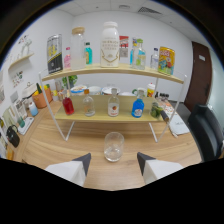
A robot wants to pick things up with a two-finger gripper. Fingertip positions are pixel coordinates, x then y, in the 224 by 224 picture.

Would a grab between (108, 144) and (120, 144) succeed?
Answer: No

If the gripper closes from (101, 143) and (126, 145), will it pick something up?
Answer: Yes

